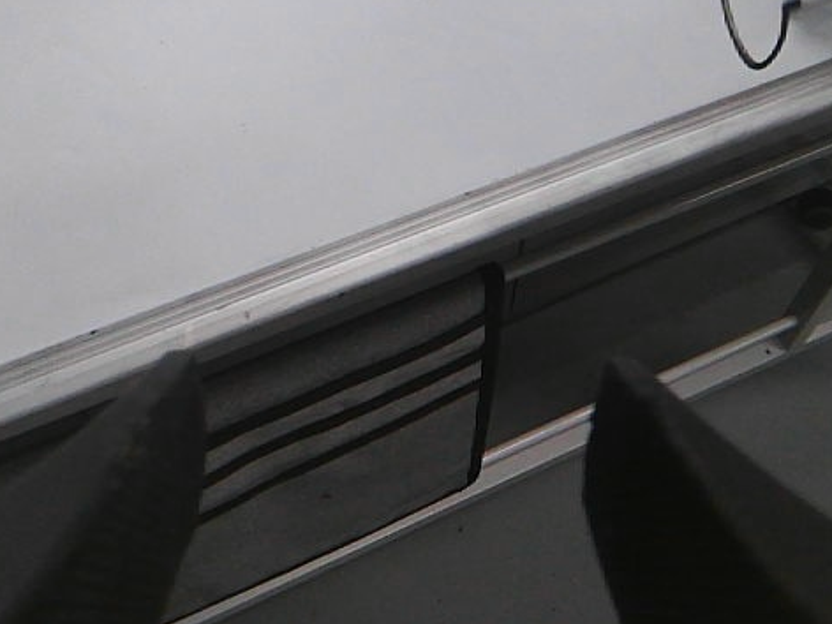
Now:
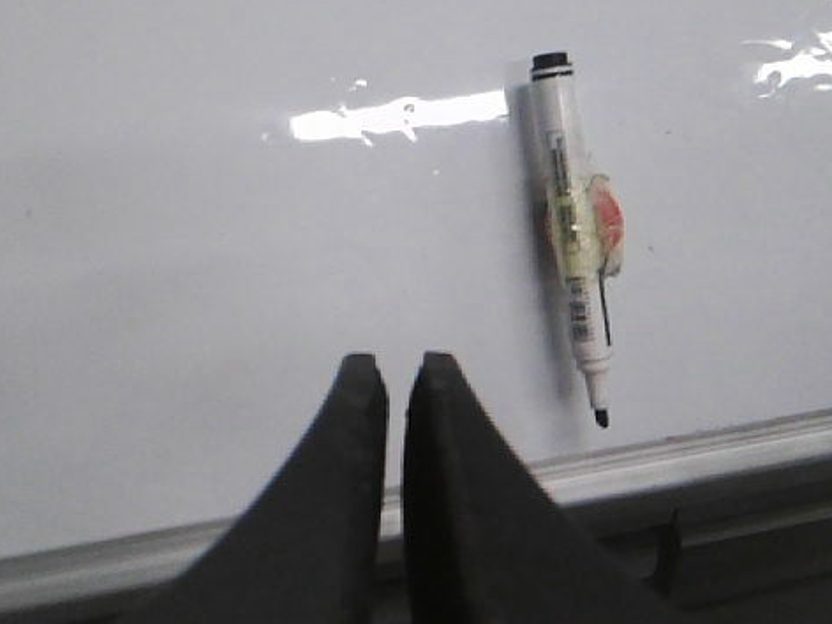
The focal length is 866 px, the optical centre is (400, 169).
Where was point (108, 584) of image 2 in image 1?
out of view
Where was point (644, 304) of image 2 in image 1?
[427, 57]
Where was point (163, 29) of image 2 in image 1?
out of view
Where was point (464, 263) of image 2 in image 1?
[211, 43]
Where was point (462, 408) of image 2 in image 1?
on the gripper
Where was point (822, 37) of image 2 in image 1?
out of view
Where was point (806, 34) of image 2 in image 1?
out of view
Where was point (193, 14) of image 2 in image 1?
out of view
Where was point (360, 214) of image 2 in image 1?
[65, 2]
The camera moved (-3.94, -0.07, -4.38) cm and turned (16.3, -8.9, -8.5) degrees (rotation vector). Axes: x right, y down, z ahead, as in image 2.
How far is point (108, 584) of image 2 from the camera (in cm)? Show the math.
Match in image 1: out of view, so can't triangulate
Estimated depth ≈ 29.8 cm
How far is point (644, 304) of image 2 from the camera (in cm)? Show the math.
Match in image 1: (427, 57)
Lens distortion: small
With the camera's turn undone = (427, 57) rotated by (-16.3, 8.9, 8.5) degrees = (562, 321)
Disparity in x = 562 − 644 = -82 px
Pixels from centre = 562 − 400 = 162 px
Depth = (focal length × move right − pixels from centre × move ahead) ÷ disparity = (866 × (-3.94) − 162 × (-4.38)) ÷ (-82) = (-3412.04 − (-709.56)) ÷ (-82) = -2702.48 ÷ (-82) = 33.0 cm
